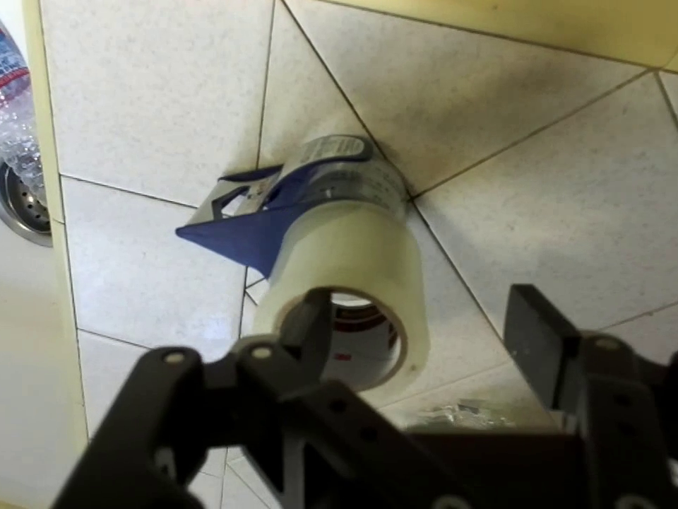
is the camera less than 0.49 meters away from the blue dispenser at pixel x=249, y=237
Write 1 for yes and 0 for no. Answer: 1
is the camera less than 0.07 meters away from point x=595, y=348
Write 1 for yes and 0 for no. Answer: 0
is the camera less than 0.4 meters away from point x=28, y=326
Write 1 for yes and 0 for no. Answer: 0
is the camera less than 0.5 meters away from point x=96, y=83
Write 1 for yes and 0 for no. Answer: 1
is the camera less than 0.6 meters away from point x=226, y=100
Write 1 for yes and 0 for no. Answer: 1
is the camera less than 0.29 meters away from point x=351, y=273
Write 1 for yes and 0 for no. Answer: 1
